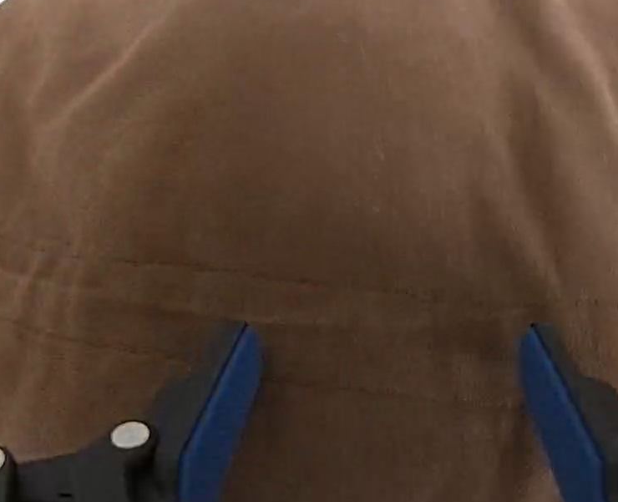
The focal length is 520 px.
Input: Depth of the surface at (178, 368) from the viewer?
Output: Approximately 13.4cm.
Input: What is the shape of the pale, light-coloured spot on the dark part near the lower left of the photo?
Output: The pale spot is oval in shape.
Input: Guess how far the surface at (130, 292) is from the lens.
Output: 14.7cm from the camera.
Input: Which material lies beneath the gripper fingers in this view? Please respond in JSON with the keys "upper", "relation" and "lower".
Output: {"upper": "gripper fingers", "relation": "above", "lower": "brown fabric"}
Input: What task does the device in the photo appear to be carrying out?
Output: The gripper appears to be approaching a piece of fabric, possibly in order to grasp or handle it.
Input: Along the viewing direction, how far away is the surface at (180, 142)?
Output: That's 16.5cm.
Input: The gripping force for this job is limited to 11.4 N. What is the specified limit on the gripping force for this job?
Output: The gripping force is limited to 11.4 N.
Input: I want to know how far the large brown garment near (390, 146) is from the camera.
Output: Somewhere near 15.4cm.
